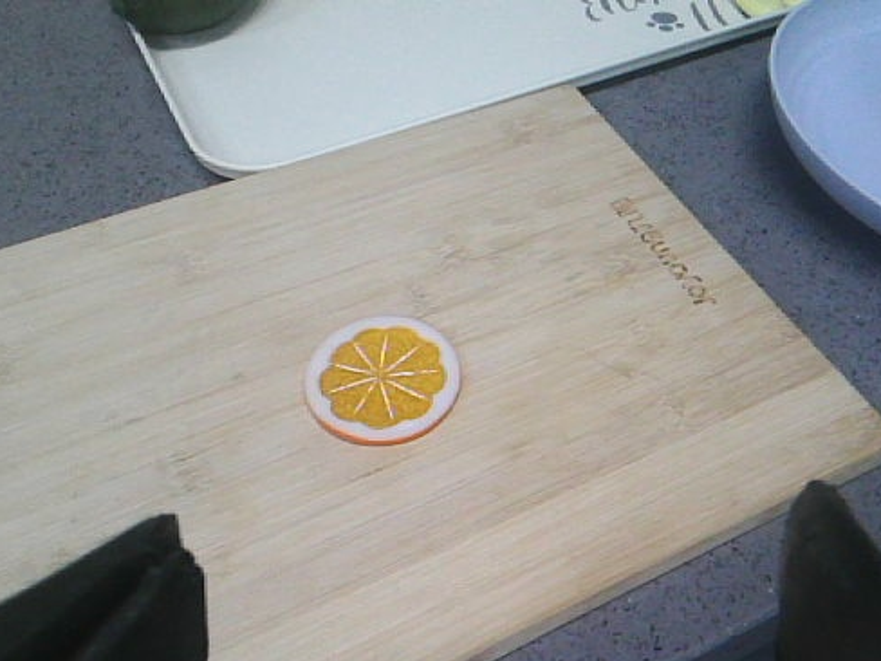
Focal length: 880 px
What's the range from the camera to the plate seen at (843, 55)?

46.5 centimetres.

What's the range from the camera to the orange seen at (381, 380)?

32.7 centimetres.

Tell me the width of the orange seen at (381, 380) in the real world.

5.6 centimetres.

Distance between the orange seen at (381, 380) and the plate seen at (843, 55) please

31.2 centimetres.

